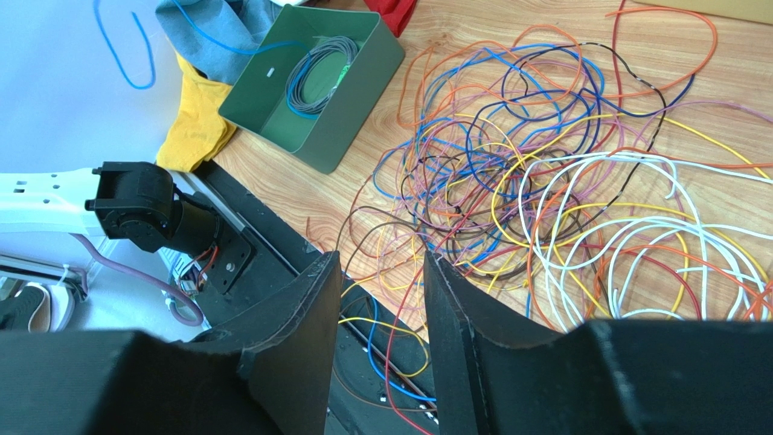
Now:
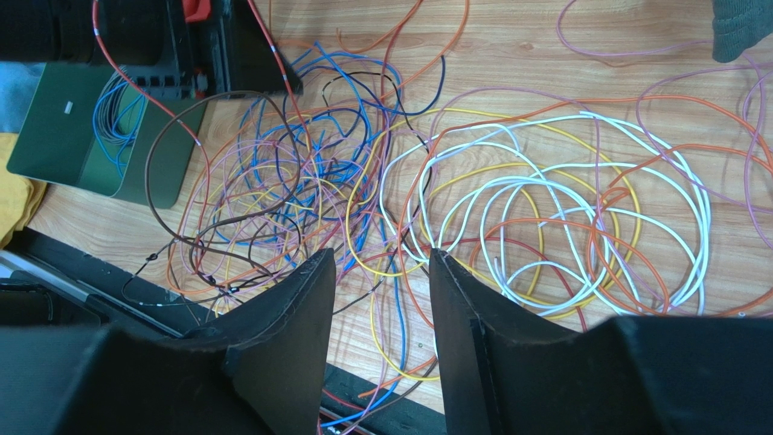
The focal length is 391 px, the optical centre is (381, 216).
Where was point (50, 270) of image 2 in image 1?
[220, 198]
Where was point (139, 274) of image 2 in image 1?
[288, 222]
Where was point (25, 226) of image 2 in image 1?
[211, 158]
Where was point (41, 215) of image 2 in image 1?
[224, 153]
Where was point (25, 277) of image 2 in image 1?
[203, 198]
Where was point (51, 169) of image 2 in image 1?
[244, 118]
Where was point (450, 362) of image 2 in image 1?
on the gripper
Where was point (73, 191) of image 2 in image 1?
[253, 139]
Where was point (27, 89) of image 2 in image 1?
[247, 52]
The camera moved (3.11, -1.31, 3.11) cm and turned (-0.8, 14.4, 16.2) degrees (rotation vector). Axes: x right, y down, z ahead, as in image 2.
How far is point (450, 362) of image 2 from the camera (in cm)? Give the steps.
In image 1: it moves with the camera, so can't triangulate
Estimated depth ≈ 9.8 cm
